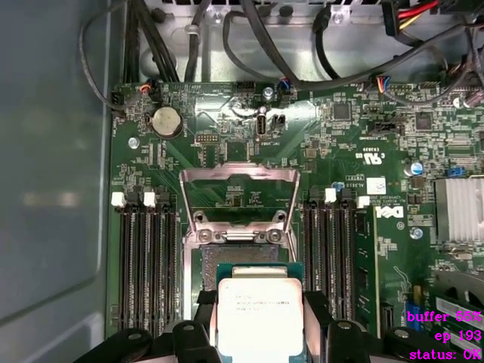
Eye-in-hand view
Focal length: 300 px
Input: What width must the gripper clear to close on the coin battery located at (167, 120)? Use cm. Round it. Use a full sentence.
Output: Measured across, the coin battery located at (167, 120) comes to 2 cm.
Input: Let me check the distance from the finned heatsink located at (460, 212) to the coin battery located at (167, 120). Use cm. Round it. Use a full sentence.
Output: The segment joining the finned heatsink located at (460, 212) and the coin battery located at (167, 120) has a length of 20 cm.
